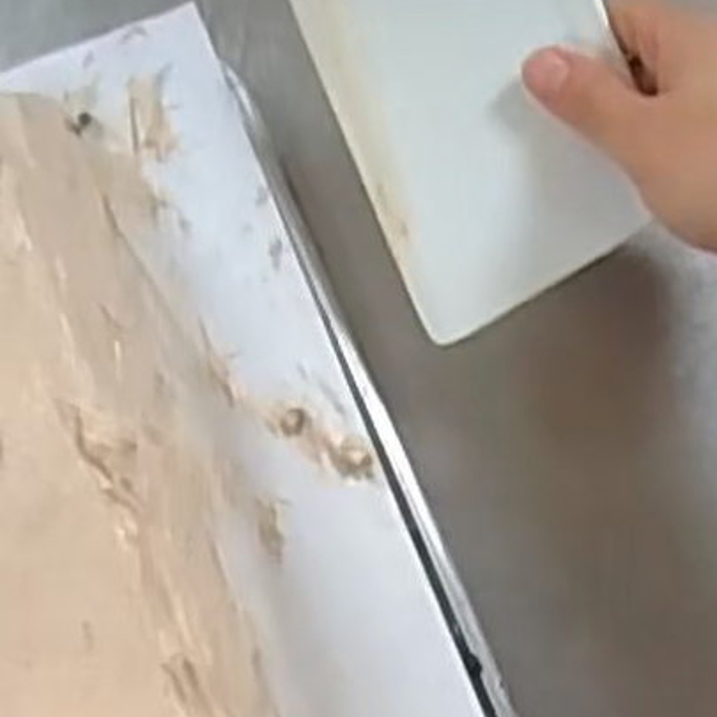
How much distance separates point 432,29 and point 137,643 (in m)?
0.207

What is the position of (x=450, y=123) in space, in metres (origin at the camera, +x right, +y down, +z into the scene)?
(0.030, -0.076, 0.447)

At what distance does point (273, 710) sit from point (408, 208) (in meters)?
0.168

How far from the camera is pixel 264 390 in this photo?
0.470 metres

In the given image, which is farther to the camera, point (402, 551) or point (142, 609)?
point (402, 551)

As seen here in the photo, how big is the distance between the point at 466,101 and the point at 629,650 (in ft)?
0.636

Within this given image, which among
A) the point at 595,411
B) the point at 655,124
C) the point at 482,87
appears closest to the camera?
the point at 655,124

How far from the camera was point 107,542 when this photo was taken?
0.400m

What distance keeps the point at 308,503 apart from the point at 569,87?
0.159m

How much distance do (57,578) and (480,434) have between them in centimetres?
16.0

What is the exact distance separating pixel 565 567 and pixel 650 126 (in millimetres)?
164

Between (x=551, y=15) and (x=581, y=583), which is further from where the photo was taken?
(x=581, y=583)

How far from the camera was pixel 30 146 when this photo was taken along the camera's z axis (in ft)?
1.411

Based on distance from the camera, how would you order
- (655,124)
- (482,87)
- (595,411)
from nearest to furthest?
(655,124) < (482,87) < (595,411)

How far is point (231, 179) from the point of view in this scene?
480mm

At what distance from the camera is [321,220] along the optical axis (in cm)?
50.4

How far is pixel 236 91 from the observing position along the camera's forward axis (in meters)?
0.502

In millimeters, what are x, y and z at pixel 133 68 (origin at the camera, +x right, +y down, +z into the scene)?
(-78, -101, 487)

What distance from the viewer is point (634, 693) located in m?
0.477

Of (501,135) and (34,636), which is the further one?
(501,135)

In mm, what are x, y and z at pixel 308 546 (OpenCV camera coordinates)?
(-16, 61, 465)

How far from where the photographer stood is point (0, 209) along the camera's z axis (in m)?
0.413

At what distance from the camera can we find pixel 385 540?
1.524 ft
